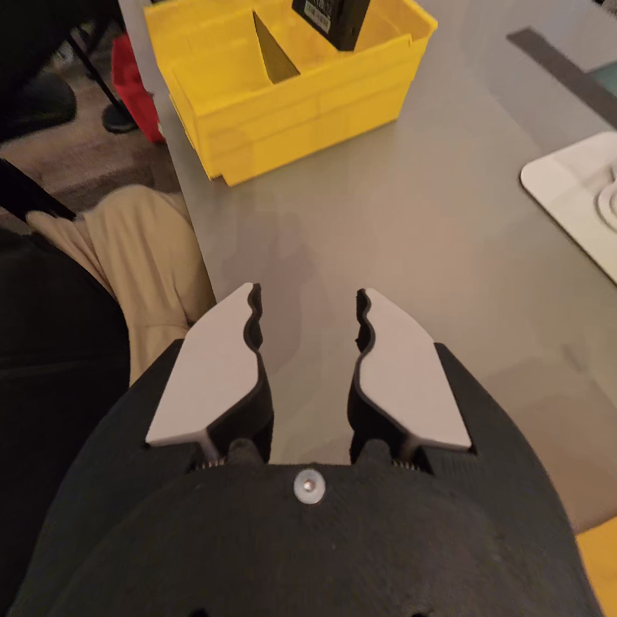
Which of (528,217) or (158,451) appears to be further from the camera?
(528,217)

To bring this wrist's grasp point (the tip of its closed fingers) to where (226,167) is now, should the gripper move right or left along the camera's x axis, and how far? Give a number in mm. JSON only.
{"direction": "left", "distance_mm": 103}

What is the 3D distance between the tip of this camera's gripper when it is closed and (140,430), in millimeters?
99

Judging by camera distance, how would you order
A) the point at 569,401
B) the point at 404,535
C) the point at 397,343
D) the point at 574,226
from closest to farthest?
the point at 404,535 → the point at 397,343 → the point at 569,401 → the point at 574,226

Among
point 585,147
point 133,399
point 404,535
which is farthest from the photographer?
point 585,147

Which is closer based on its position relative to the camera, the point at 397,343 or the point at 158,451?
the point at 158,451

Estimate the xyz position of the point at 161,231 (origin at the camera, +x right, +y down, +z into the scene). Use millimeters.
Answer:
(-196, -103, 346)

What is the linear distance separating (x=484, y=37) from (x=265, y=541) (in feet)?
2.268

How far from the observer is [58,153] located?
1.368 m

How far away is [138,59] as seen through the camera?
0.465 meters

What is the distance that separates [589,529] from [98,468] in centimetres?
34.8

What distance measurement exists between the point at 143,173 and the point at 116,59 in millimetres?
463

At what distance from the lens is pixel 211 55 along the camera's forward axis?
370 millimetres

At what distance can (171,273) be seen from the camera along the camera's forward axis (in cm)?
34.3

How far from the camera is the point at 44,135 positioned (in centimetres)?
141.8

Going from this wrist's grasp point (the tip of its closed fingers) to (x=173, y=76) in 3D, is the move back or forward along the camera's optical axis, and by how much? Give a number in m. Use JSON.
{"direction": "forward", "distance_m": 0.203}

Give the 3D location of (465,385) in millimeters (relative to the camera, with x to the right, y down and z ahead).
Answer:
(46, 22, 75)

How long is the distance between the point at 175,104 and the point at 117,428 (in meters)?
0.409

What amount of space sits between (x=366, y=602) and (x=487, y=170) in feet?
1.439

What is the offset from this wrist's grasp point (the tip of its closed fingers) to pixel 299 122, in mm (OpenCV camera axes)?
(-11, -210, 162)

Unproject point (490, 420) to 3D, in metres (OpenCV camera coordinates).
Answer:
(0.046, 0.029, 0.066)

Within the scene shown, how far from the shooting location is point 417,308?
28.3 centimetres

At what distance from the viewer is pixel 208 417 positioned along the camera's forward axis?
0.065 metres

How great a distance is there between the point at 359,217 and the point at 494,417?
29.7 centimetres

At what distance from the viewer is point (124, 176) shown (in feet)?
4.256

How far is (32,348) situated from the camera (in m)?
0.199

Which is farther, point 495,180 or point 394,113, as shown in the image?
point 394,113
